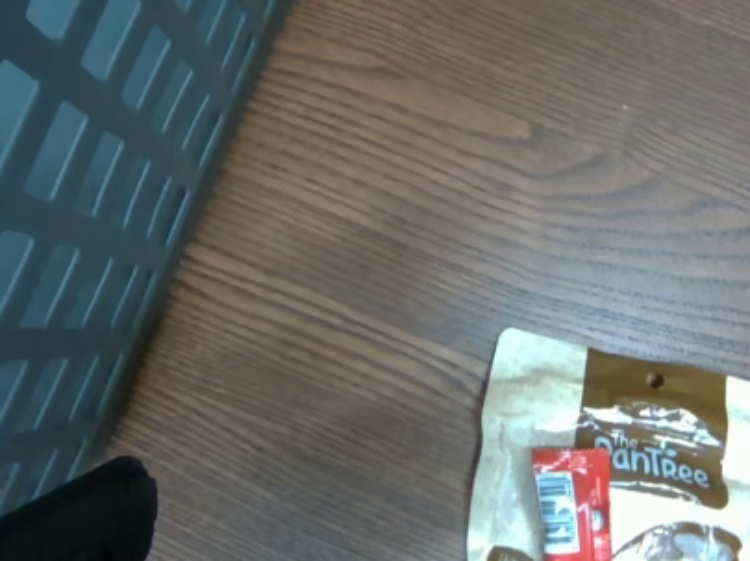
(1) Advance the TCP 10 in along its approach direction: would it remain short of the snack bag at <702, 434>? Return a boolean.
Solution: false
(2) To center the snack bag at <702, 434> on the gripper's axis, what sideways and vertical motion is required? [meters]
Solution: right by 0.111 m, down by 0.114 m
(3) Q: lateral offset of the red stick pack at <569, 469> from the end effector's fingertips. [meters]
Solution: right by 0.046 m
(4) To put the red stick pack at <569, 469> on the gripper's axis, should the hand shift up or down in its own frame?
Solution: down
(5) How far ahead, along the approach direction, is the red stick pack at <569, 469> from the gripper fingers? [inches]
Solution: approximately 5.0 in
